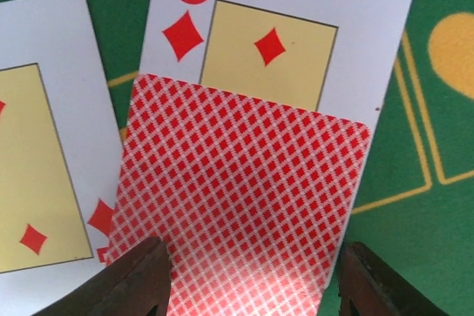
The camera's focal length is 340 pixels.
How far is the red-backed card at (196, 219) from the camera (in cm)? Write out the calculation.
Physical size ≈ 6.2 cm
Opposite edges: (118, 201), (337, 252)
Apparent size = √((337 − 118)² + (252 − 201)²) = 225 px
Distance from the camera = focal length × physical size ÷ apparent size = 340 × 6.2 ÷ 225 = 9.4 cm
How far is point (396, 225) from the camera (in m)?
0.095
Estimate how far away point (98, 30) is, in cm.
8.7
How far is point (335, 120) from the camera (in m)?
0.089
